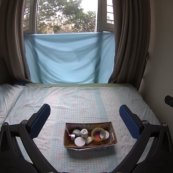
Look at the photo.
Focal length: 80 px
which one is more distant the box at (90, 145) or the point at (16, 61)
the point at (16, 61)
which one is more distant the point at (57, 28) or the point at (58, 131)
the point at (57, 28)
which one is more distant the point at (121, 120) or the point at (21, 55)
the point at (21, 55)
What's the depth of the point at (124, 83) in this frame? Use cm.
109.3 cm
Range to the point at (22, 44)? Use cm.
72.3 cm
